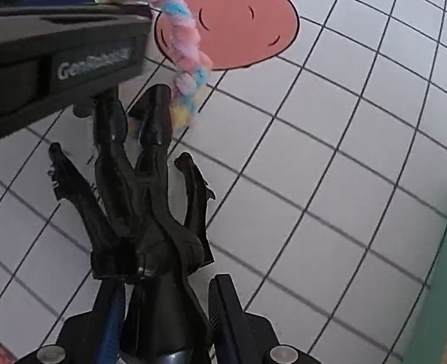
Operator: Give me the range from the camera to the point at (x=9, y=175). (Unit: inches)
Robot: 6
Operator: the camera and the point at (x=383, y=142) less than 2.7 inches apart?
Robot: no
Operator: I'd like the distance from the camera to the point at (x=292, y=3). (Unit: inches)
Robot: 6
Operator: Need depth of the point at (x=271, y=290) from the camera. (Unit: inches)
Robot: 5
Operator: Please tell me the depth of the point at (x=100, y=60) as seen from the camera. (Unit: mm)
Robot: 80
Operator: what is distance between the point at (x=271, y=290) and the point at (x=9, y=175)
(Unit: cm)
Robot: 12
